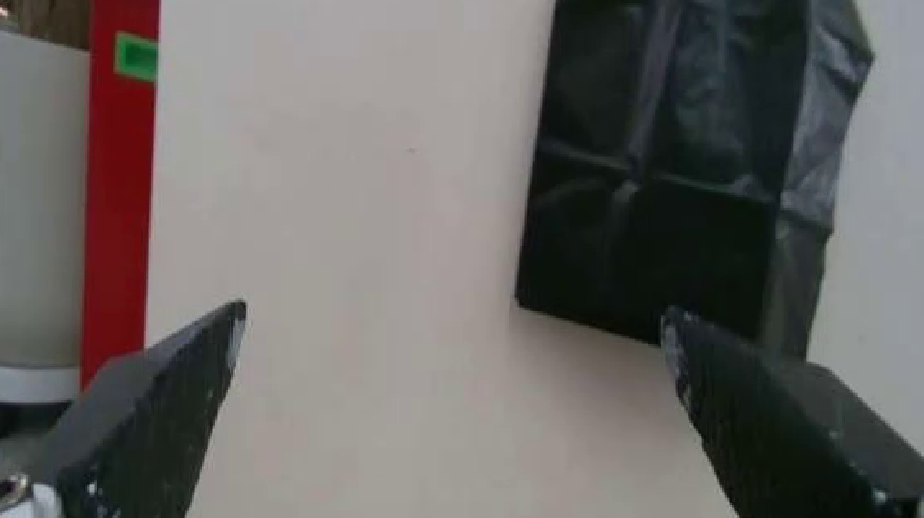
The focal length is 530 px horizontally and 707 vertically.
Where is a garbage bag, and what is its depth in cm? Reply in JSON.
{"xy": [709, 64], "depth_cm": 48.1}
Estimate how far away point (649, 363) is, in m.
0.585
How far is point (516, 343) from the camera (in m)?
0.593
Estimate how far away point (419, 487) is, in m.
0.637
